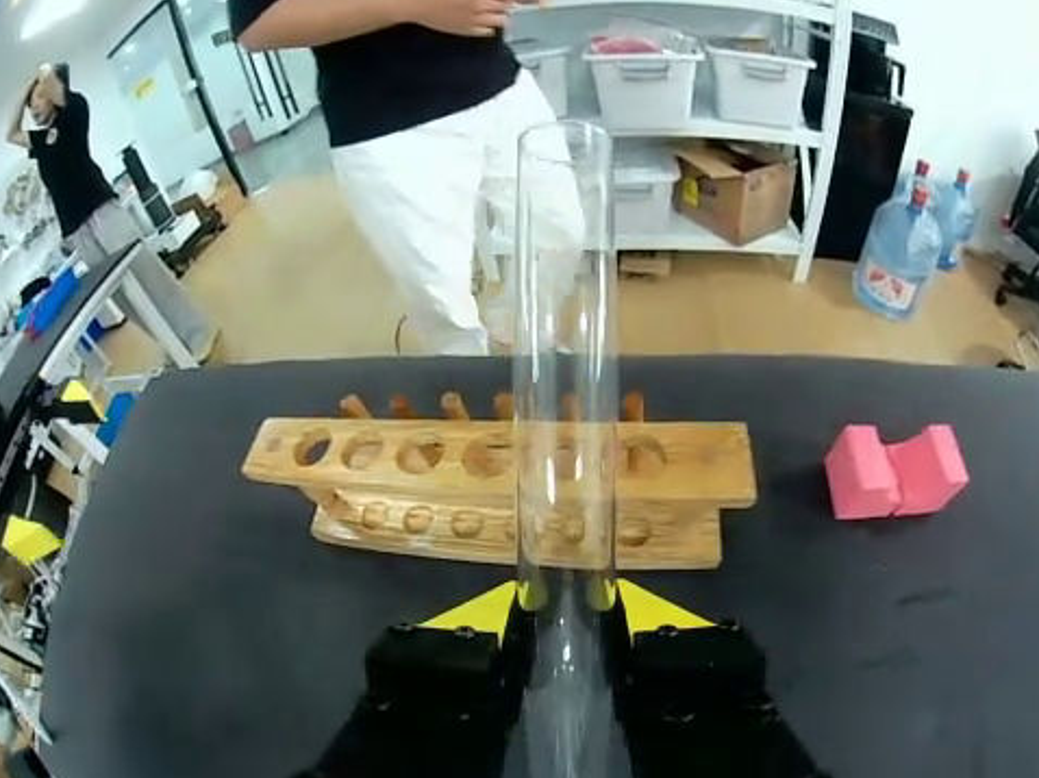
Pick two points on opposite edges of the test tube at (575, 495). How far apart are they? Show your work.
Real span ≈ 2.0 cm
Endpoints: (518, 495), (614, 495)
Span in the image = 614 - 518 = 96 px
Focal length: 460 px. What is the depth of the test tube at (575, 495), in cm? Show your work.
Depth = focal length · real span / span in the image = 460 · 2.0 / 96 = 9.6 cm
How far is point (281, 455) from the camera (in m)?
0.193
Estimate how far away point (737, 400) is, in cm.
29.2
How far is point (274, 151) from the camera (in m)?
2.863
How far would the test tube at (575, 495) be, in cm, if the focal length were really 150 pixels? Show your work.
Depth = focal length · real span / span in the image = 150 · 2.0 / 96 = 3.1 cm
